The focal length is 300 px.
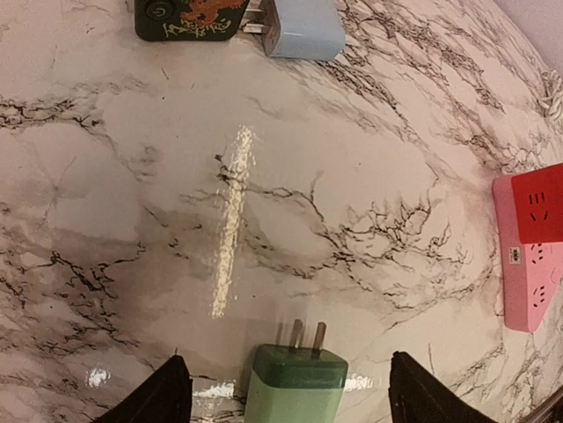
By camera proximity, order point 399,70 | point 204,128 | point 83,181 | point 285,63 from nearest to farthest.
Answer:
point 83,181 → point 204,128 → point 285,63 → point 399,70

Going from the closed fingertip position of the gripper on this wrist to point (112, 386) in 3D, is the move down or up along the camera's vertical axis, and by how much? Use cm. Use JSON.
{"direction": "down", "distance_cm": 2.6}

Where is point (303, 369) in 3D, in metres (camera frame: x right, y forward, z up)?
(0.007, 0.116, -0.065)

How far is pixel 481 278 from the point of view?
213mm

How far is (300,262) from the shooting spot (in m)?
0.151

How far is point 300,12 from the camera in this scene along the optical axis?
140 millimetres

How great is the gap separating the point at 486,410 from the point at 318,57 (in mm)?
343

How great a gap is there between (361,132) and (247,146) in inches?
2.95

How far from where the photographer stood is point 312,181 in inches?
6.29

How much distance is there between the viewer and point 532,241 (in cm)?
19.0

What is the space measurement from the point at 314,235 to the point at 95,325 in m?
0.118

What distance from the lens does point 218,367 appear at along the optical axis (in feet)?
0.420

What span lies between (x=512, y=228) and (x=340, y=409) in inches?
8.18

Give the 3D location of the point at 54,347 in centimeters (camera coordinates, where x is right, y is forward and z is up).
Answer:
(-10.7, 9.9, -6.0)

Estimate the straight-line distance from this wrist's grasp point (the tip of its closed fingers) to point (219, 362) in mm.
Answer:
52

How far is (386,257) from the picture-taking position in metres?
0.173

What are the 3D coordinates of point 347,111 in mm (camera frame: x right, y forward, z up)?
(38, 176, 66)

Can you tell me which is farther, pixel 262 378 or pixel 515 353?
pixel 515 353

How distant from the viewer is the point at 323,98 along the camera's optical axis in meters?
0.170

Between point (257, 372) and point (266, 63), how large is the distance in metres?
0.164

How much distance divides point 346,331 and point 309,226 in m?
0.063

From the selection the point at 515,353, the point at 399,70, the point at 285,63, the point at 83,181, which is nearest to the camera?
the point at 83,181

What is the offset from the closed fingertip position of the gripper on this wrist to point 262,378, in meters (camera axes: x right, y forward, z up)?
(-0.012, 0.022, -0.016)

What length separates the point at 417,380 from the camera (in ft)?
0.233

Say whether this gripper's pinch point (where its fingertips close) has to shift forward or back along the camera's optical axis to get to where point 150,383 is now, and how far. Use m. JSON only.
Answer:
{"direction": "back", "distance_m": 0.022}

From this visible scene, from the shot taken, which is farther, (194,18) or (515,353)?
(515,353)

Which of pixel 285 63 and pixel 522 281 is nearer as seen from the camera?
pixel 285 63
